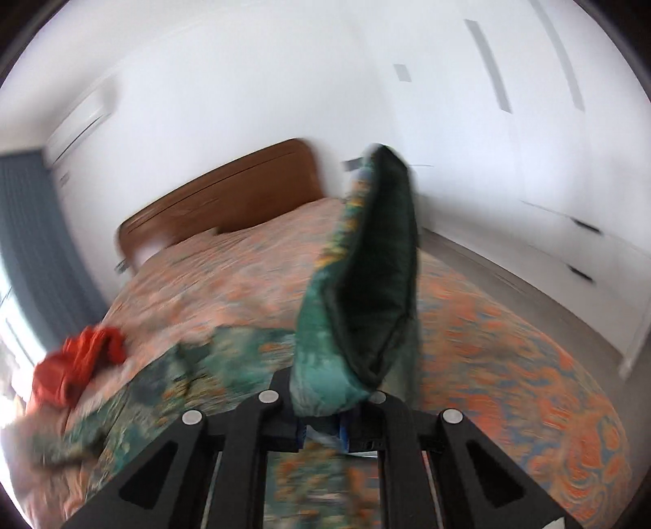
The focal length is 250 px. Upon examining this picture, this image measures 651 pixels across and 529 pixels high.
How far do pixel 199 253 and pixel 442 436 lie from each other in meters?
1.629

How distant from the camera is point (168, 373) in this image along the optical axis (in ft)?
1.542

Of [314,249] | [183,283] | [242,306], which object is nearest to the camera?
[242,306]

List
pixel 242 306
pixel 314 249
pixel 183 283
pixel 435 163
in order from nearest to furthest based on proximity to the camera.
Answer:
pixel 242 306
pixel 314 249
pixel 183 283
pixel 435 163

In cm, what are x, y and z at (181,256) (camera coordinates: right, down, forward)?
(-90.8, -15.1, 144.5)

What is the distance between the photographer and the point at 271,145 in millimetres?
1691

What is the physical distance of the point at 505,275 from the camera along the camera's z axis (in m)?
1.171

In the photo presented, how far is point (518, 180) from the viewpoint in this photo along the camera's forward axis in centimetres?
85.6

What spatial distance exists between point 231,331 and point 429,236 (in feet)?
5.965

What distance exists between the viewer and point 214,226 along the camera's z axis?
5.686ft

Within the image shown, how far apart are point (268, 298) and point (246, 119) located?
1615 mm

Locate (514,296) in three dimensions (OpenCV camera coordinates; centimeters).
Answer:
(100.8, 8.6, 102.0)

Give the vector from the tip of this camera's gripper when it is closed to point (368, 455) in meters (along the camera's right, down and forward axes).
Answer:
(0.054, 0.169, 0.107)

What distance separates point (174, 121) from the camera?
1.446 meters

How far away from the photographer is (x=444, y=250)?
1654mm

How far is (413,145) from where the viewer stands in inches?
65.08

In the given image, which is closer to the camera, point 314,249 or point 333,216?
point 314,249

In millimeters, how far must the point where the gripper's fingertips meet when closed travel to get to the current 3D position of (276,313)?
467

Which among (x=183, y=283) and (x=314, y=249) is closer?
(x=314, y=249)

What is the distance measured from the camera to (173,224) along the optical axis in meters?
1.680

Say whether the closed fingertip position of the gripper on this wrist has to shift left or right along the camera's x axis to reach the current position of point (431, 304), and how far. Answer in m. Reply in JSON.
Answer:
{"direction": "right", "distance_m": 0.203}

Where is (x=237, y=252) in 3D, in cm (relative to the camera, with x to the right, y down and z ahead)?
(-44.9, -14.8, 128.3)

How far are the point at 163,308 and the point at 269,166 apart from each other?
4.106ft

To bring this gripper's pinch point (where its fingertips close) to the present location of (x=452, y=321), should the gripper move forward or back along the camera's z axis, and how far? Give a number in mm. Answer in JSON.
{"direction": "forward", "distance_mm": 244}

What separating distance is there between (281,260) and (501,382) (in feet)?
2.673

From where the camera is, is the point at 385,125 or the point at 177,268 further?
the point at 385,125

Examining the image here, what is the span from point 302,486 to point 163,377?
0.420 m
